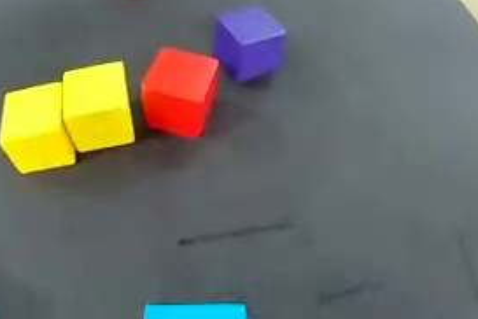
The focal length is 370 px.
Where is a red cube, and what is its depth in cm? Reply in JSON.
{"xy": [181, 81], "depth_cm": 16.5}
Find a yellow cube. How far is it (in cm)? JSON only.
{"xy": [95, 90], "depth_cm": 15.9}
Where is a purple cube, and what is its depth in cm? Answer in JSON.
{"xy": [251, 37], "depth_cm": 18.1}
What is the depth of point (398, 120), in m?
0.203
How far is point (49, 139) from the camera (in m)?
0.156
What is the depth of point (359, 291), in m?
0.157
